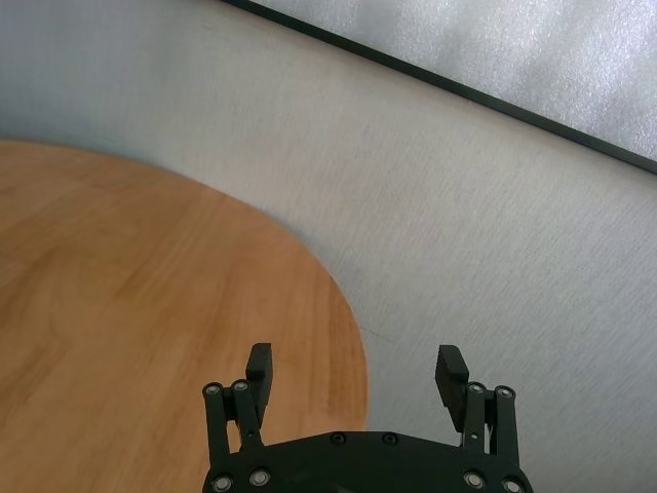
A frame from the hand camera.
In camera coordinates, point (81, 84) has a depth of 23.1 inches.
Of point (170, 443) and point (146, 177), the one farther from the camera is point (146, 177).
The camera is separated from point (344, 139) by 20.5 inches.
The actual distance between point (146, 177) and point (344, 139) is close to 10.9 inches.
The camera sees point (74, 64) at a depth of 22.7 inches.
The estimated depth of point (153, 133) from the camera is 23.2 inches.
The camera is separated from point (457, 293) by 22.3 inches.
